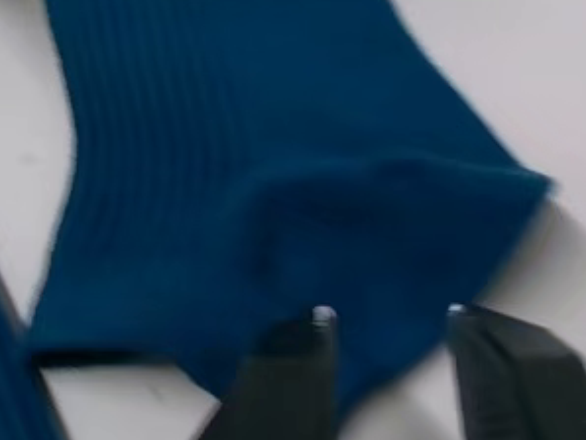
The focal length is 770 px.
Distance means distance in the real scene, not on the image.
Straight-line distance, the spot at (36, 279) to the spot at (465, 240): 8.4 centimeters.
The 3D distance between the spot at (465, 248) and the spot at (256, 18) comes to 7.9 centimeters.
The z-distance from the camera to the spot at (256, 18) is 17.7 centimeters.
Of the spot at (465, 240) and the spot at (36, 279), the lower depth value goes to the spot at (465, 240).
For the spot at (465, 248) versus the spot at (83, 177), the deeper object is the spot at (83, 177).
Straight-line distance, the spot at (356, 270) to the spot at (126, 425): 4.8 centimeters.
Seen from the camera, the spot at (126, 425) lies at a depth of 13.3 centimeters.
